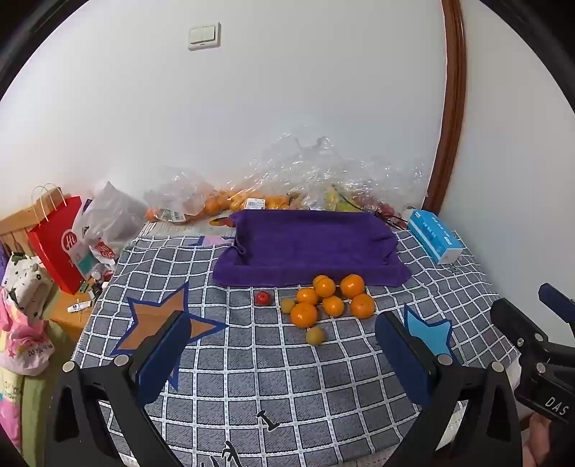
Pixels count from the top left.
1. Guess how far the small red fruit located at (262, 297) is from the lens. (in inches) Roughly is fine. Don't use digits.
fourteen inches
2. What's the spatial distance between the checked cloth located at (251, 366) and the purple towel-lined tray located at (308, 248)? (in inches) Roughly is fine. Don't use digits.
eleven inches
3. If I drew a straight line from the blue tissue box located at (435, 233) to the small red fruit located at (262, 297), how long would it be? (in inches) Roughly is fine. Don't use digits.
seventeen inches
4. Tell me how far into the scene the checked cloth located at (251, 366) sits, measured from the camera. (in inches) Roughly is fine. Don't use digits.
ten inches
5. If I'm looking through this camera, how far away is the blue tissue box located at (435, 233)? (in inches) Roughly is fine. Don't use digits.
eighteen inches
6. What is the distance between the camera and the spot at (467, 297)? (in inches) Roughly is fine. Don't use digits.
fourteen inches
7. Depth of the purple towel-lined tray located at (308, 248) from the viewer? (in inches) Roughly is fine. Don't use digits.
nineteen inches
